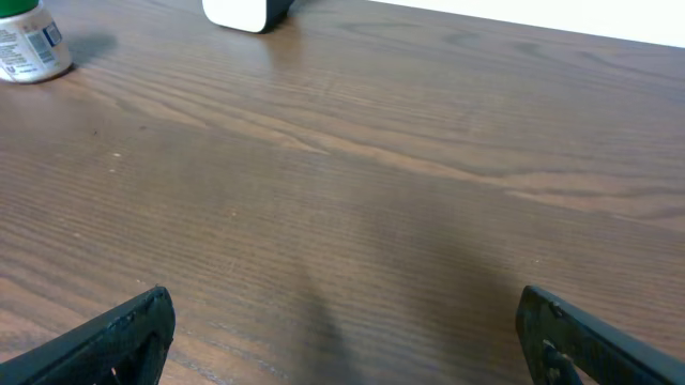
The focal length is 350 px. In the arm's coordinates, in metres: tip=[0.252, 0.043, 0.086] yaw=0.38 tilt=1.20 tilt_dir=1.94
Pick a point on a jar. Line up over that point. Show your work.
Jar: at (27, 48)
Spot straight below the gripper: below the picture
Error right in the picture ≈ -0.292 m
Error up in the picture ≈ 0.278 m
Picture right, in the arm's axes = (cos(yaw), sin(yaw)) = (cos(0.38), sin(0.38)) = (0.929, 0.371)
Picture up, in the arm's axes = (-sin(yaw), cos(yaw)) = (-0.371, 0.929)
Move = error right × picture right + error up × picture up = -0.292 × (0.929, 0.371) + 0.278 × (-0.371, 0.929) = (-0.374, 0.150) m
Goal = tip + move = (0.252, 0.043) + (-0.374, 0.150) = (-0.122, 0.193) m
Length of the move = √((-0.374)² + 0.150²) = 0.403 m
Lined up already (within 0.02 m)? 0.403 ≥ 0.02, so no
